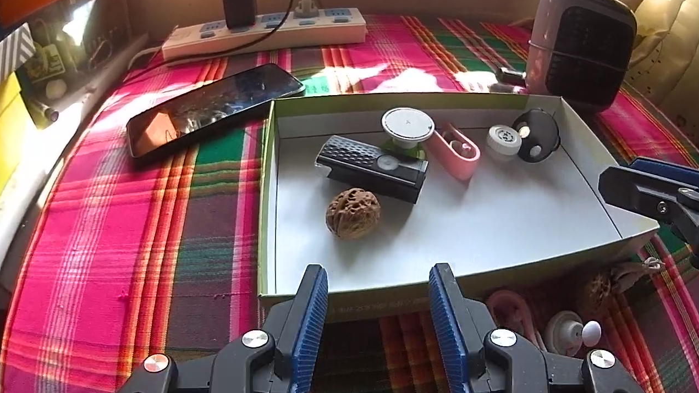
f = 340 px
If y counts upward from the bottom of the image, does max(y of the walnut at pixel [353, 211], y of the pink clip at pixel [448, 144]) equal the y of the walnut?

no

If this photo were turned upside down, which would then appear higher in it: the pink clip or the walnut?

the walnut

